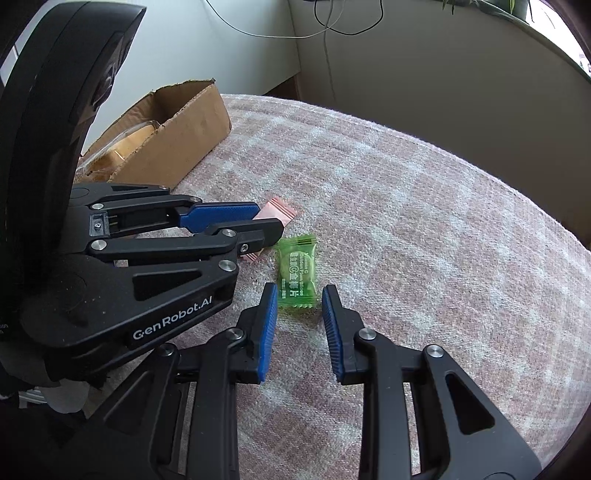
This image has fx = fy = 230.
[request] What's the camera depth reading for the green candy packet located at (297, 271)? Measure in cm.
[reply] The camera is separated from the green candy packet located at (297, 271) by 13.3 cm.
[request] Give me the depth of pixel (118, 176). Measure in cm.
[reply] Measured from the camera, pixel (118, 176) is 12.9 cm away.
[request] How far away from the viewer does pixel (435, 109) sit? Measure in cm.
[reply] The depth of pixel (435, 109) is 42.1 cm.
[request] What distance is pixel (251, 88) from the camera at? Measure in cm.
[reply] The camera sees pixel (251, 88) at a depth of 48.2 cm.
